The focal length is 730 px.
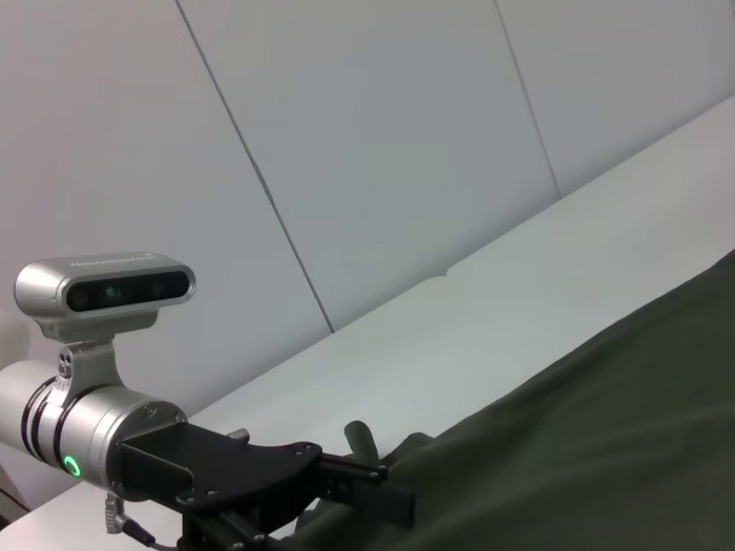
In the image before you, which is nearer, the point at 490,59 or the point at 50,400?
the point at 50,400

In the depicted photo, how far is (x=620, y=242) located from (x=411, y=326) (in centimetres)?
24.5

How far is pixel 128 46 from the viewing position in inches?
31.13

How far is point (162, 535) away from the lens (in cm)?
61.3

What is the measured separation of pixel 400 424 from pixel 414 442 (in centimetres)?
4.1

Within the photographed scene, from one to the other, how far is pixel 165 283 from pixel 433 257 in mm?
606

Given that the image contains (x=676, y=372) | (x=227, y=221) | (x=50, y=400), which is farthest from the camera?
(x=227, y=221)

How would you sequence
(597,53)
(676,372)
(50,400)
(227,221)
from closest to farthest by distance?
(50,400), (676,372), (227,221), (597,53)

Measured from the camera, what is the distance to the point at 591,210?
929 millimetres

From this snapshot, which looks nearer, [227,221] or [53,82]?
[53,82]

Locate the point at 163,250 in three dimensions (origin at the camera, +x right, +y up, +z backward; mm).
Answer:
(-232, 28, -840)

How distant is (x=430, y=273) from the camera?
3.219ft

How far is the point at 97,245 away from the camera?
0.811m

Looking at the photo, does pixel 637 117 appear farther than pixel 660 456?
Yes

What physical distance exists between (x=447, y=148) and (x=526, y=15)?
0.203m

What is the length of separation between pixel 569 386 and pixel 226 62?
528 mm

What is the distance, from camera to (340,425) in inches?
26.50

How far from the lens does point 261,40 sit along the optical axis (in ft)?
2.768

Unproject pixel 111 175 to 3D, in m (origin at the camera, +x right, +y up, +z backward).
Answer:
(-0.278, 0.108, -0.806)

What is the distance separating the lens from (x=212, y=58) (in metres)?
0.826

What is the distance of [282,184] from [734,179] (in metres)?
0.516

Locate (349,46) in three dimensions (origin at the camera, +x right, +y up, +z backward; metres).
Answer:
(-0.021, 0.275, -0.885)

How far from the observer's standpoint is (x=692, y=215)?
77.9 centimetres
